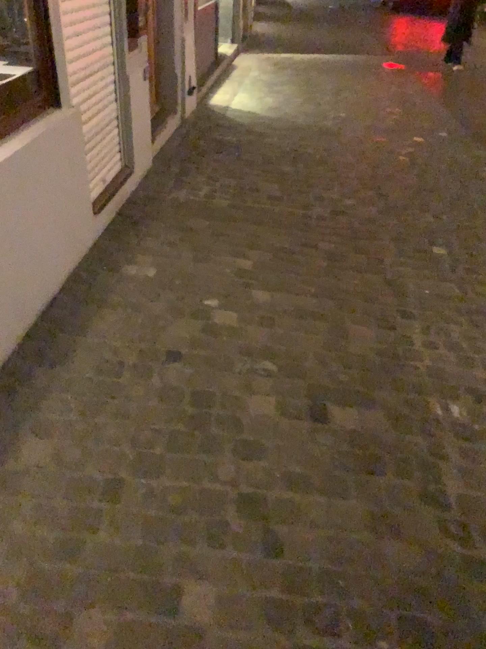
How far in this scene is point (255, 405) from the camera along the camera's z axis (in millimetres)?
1862

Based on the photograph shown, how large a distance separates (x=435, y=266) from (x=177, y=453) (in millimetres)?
1924

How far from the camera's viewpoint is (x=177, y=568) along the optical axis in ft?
4.38

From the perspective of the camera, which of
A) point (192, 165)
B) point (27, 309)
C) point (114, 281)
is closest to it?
point (27, 309)

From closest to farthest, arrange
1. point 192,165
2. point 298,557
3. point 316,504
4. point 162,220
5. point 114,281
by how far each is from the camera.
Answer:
point 298,557, point 316,504, point 114,281, point 162,220, point 192,165

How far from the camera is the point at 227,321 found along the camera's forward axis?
2.28m

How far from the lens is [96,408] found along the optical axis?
5.80 feet

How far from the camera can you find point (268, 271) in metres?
2.70

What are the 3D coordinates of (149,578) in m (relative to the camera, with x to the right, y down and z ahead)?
(-0.23, 0.64, 1.31)

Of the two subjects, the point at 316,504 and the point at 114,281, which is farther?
the point at 114,281

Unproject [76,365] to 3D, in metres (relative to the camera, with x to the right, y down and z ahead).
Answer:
(-0.60, 0.17, 1.94)

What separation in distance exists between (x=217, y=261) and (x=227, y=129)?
252cm

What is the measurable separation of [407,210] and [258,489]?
261cm

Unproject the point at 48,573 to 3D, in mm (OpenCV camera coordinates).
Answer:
(-472, 620, 1295)

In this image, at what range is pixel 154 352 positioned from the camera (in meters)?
2.05

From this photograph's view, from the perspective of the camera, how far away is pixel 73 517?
1426 millimetres

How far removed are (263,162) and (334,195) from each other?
2.42ft

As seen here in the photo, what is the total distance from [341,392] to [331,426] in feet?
0.60

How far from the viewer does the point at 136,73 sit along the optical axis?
3.29 meters

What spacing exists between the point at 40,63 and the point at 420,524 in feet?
7.40

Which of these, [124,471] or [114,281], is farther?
[114,281]

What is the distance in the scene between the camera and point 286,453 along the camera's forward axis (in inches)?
66.6

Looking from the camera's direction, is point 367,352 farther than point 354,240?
No
